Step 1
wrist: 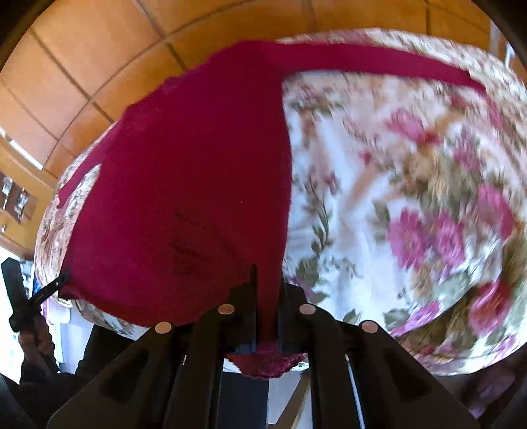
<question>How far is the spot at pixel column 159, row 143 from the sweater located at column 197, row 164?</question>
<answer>roughly 10.7cm</answer>
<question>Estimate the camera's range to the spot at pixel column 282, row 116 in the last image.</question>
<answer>roughly 19.4cm</answer>
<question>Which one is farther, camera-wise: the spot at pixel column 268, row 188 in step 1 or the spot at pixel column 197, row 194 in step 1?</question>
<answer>the spot at pixel column 197, row 194 in step 1</answer>
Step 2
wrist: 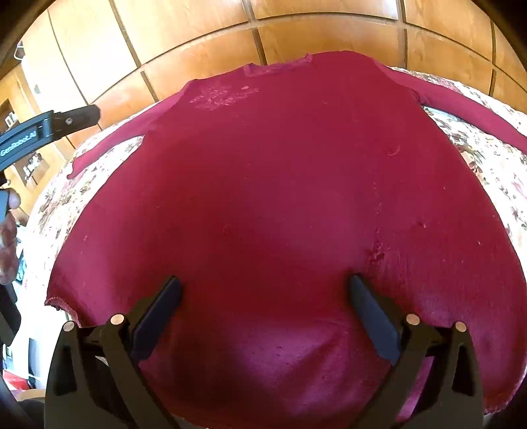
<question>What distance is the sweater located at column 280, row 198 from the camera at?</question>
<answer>roughly 13.4cm</answer>
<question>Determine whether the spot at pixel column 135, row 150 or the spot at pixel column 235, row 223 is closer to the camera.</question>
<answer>the spot at pixel column 235, row 223</answer>
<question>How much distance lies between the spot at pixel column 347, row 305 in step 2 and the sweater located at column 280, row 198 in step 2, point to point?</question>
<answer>roughly 7.9cm</answer>
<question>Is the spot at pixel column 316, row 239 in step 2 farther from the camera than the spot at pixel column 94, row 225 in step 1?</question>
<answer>no</answer>
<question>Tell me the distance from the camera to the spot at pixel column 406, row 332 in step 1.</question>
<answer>roughly 9.7cm</answer>
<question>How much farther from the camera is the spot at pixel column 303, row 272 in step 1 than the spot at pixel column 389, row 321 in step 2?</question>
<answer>7.0cm</answer>
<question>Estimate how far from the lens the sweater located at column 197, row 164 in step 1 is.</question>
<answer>roughly 19.6cm</answer>
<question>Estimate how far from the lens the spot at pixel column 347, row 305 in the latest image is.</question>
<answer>roughly 8.9cm</answer>
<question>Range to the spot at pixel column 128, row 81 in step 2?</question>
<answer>roughly 44.9cm</answer>
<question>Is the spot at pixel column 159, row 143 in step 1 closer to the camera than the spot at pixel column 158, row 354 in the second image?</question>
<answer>no</answer>
